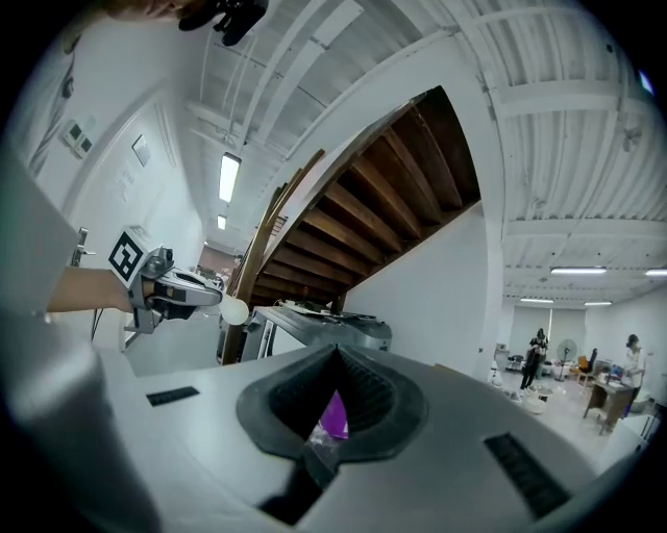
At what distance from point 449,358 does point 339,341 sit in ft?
3.766

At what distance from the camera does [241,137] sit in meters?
1.032

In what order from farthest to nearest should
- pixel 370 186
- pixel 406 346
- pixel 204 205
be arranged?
pixel 204 205 → pixel 406 346 → pixel 370 186

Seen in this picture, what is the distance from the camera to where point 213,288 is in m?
0.219

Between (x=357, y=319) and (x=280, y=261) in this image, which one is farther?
(x=280, y=261)

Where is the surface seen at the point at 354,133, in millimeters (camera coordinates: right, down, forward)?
(127, -983, 943)

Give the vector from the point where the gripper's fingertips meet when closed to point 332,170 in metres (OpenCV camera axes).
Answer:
(-0.025, -0.724, 0.872)

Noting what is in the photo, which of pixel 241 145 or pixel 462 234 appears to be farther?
pixel 462 234

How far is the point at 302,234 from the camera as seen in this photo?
4.781 ft

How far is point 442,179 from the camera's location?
1112mm

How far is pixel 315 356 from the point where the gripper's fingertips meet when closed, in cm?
1.8

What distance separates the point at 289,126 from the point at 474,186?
190.0 centimetres

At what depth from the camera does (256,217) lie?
3.073m

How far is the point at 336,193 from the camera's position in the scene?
113.1 cm

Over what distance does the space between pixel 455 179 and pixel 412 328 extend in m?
1.566

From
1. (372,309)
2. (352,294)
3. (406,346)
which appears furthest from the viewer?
(352,294)

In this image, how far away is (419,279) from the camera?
1.585 meters

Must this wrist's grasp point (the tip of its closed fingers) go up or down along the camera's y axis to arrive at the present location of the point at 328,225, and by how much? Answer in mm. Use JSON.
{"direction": "up", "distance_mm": 431}

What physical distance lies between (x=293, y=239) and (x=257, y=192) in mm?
1656

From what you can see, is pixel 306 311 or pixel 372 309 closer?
pixel 306 311

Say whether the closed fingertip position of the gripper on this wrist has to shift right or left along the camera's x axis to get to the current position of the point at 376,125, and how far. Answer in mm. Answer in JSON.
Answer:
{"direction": "right", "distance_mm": 251}

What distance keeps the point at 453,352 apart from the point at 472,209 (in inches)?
57.66

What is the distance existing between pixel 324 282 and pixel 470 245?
71.25 inches

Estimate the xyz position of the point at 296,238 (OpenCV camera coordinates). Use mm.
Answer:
(-382, -267, 1422)

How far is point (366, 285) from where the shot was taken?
209.6 cm

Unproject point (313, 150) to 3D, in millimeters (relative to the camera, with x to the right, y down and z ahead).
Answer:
(-211, -1014, 1165)

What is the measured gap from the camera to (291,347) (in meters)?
0.734
